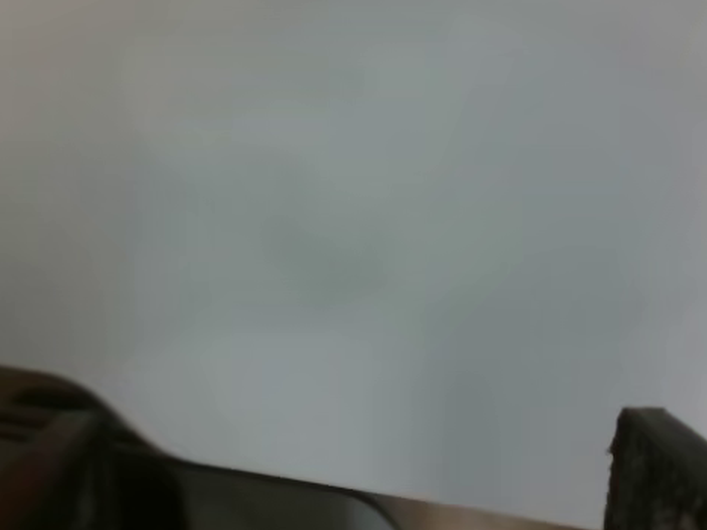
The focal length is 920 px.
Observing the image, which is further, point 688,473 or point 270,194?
point 270,194

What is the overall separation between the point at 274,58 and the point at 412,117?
54 mm

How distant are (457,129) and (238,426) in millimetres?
131

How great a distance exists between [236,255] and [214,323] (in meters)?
0.026

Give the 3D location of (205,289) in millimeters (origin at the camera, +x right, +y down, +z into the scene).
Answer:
(-53, 9, 331)

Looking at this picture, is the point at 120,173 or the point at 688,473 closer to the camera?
the point at 688,473

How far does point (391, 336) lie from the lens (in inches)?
12.80

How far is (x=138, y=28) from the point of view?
13.02 inches

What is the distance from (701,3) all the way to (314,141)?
13.7cm

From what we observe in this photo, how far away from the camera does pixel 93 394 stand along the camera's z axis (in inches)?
13.26

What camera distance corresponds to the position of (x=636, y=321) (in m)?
0.317

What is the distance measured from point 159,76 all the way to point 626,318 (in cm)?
18.4

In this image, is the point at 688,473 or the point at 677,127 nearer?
the point at 688,473

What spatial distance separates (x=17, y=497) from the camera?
3.67 inches

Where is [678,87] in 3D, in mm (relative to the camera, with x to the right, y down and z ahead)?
(109, -60, 312)

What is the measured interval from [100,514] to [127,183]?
0.233 meters

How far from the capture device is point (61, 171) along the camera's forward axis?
33.4 centimetres

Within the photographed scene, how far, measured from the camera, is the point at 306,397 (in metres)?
0.329

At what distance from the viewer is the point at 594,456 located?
32.1 centimetres

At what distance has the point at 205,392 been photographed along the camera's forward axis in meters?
0.333

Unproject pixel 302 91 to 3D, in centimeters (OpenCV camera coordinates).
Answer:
(-1.8, -6.2, 32.5)
